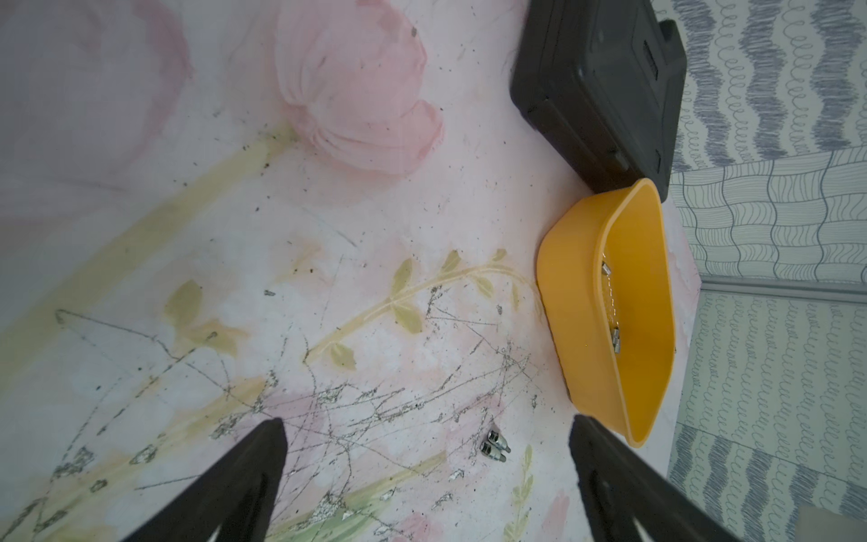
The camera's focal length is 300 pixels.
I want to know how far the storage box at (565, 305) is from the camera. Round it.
28cm.

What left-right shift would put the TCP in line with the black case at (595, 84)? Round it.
13cm right.

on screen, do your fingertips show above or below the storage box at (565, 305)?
Below.

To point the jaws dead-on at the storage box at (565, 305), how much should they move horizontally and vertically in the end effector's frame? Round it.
12cm right, 7cm down.

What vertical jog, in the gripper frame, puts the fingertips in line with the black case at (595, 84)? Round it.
10cm up.

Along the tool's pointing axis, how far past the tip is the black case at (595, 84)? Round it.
20cm.

